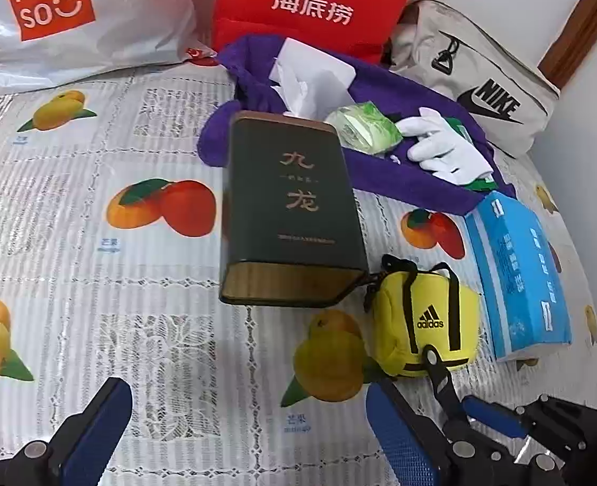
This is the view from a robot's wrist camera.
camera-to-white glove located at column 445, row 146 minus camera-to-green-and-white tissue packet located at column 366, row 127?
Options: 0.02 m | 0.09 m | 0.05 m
0.05 m
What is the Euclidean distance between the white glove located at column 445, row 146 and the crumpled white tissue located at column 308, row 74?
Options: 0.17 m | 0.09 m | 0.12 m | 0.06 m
0.17 m
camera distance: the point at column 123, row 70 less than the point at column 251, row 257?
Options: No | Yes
No
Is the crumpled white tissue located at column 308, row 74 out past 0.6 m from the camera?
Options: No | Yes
No
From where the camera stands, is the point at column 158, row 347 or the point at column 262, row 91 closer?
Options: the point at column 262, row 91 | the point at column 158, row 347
the point at column 158, row 347
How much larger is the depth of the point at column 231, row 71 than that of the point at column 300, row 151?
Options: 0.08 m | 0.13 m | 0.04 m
0.08 m
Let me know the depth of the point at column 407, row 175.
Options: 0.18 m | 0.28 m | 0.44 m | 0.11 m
0.28 m
